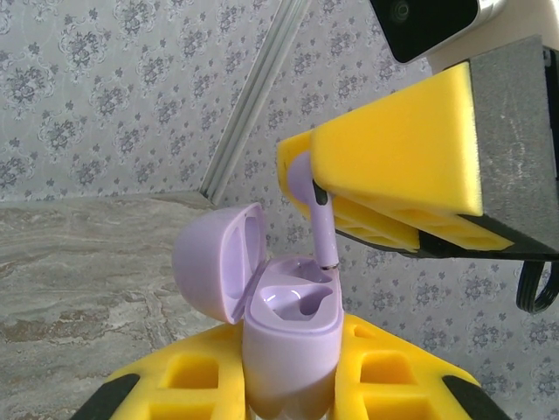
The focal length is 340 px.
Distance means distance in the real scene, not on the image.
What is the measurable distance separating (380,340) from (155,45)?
1.936 feet

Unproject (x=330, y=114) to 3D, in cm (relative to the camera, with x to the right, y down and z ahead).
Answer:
(10.7, -19.4, 69.2)

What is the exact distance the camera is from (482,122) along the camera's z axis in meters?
0.08

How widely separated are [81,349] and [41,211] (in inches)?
9.41

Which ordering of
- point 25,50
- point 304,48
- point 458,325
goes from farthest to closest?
point 304,48 > point 458,325 > point 25,50

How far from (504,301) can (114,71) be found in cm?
72.1

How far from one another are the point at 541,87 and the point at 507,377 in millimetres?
671

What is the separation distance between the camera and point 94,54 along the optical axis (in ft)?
1.55

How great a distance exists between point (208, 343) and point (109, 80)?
548 mm

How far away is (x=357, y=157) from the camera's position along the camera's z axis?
0.07m

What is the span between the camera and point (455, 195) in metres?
0.07

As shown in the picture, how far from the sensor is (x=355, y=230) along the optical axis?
0.392ft

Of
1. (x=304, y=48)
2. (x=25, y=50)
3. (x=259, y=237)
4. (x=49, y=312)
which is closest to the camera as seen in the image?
(x=259, y=237)

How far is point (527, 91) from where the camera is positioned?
0.258 ft

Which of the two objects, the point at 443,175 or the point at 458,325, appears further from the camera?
the point at 458,325

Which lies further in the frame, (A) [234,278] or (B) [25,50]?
(B) [25,50]

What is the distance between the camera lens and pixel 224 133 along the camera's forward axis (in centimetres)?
79.3

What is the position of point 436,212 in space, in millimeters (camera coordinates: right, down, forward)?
(36, 0, 77)

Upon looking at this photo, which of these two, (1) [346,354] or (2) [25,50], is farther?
(2) [25,50]

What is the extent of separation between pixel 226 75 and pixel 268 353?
713mm

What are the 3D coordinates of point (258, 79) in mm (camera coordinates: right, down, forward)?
(-41, -286, 749)

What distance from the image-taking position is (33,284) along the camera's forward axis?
0.38 meters

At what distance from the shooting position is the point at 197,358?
2.59 inches
